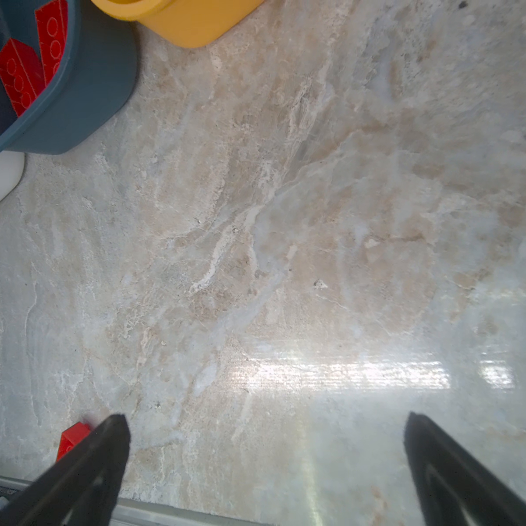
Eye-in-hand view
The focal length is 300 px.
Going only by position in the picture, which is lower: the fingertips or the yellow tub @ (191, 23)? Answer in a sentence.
The fingertips are lower in the picture.
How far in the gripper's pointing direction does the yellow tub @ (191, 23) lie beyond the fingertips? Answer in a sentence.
Counting only the direction the gripper points, the yellow tub is ahead of the jaw tips by 0.163 meters.
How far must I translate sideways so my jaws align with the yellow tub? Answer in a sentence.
The sideways correction needed to align the end effector with the yellow tub is 0.044 meters to the left.
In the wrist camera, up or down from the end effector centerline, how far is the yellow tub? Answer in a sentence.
Looking through the wrist camera, the vertical separation between the gripper's forward line and the yellow tub is 0.129 meters up.
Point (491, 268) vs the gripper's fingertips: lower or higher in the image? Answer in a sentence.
In the image, point (491, 268) appears higher than the gripper's fingertips.
